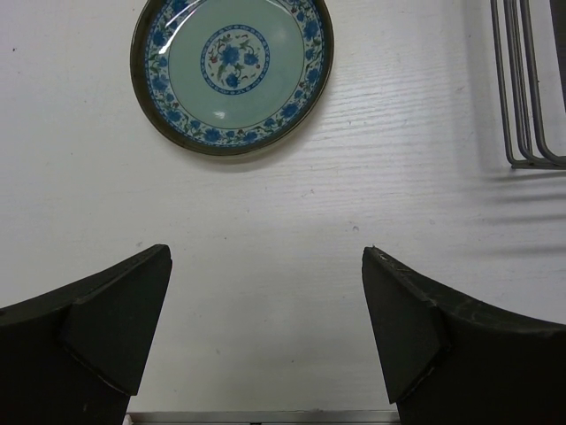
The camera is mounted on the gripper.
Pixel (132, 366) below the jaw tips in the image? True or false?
true
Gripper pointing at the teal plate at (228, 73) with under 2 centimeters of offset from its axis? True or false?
false
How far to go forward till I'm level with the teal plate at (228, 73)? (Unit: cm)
16.6 centimeters
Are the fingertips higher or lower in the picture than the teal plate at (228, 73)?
lower
